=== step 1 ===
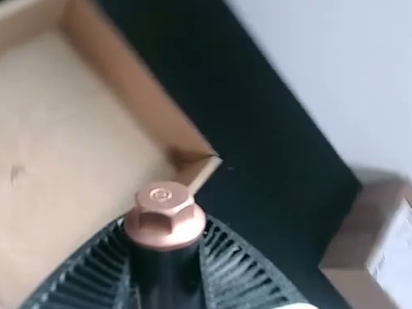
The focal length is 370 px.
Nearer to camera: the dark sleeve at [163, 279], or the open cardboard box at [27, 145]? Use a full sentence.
Looking at the dark sleeve at [163, 279] and the open cardboard box at [27, 145], what sits nearer the lens is the dark sleeve.
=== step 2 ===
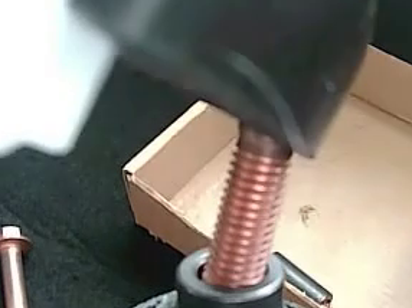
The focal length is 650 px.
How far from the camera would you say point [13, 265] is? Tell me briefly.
The camera is separated from point [13, 265] by 31.5 cm.
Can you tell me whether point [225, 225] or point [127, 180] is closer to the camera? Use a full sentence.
Between point [225, 225] and point [127, 180], the one closer to the camera is point [225, 225].
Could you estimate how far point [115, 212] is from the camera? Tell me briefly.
Along the camera's viewing axis, point [115, 212] is 35.0 cm out.
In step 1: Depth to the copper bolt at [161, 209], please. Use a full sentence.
The z-distance from the camera to the copper bolt at [161, 209] is 10.1 cm.
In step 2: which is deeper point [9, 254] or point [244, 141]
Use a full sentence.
Of point [9, 254] and point [244, 141], the more remote from the camera is point [9, 254].
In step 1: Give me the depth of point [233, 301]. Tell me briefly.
The image puts point [233, 301] at a depth of 8.8 cm.
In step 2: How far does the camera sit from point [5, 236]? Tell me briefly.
Point [5, 236] has a depth from the camera of 32.1 cm.
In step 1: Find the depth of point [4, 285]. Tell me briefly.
Point [4, 285] appears at a camera distance of 20.6 cm.
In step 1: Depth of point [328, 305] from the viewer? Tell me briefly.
The z-distance from the camera to point [328, 305] is 33.9 cm.
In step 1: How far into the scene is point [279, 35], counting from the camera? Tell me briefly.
Point [279, 35] sits 33.4 cm from the camera.
